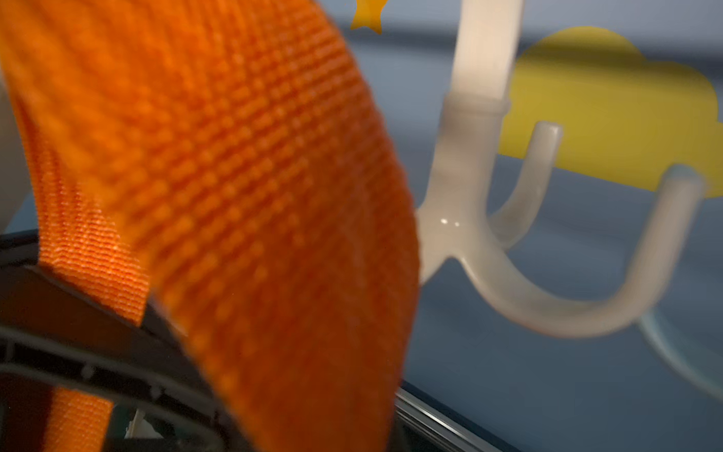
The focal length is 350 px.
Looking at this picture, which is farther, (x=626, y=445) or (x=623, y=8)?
(x=626, y=445)

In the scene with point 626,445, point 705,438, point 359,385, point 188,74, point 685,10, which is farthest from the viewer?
point 626,445

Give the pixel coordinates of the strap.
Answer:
(226, 156)

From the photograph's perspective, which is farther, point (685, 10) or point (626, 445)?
point (626, 445)

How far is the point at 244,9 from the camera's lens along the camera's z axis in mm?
48

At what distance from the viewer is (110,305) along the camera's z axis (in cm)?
8.8

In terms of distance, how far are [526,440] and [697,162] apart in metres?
0.420

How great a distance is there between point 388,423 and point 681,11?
15.23 inches

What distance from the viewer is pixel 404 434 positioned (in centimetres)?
7.3

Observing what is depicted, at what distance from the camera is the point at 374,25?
0.404 m

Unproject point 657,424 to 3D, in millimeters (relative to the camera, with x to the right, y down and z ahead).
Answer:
(338, 209, 442)

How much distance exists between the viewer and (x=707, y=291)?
1.180 ft

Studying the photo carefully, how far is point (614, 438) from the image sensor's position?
1.568 feet

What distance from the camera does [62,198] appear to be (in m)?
0.077

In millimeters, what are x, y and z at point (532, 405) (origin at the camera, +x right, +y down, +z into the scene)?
(238, 231, 527)

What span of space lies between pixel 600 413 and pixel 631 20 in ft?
1.396

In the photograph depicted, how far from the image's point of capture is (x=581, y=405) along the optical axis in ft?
1.591

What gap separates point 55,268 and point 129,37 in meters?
0.070
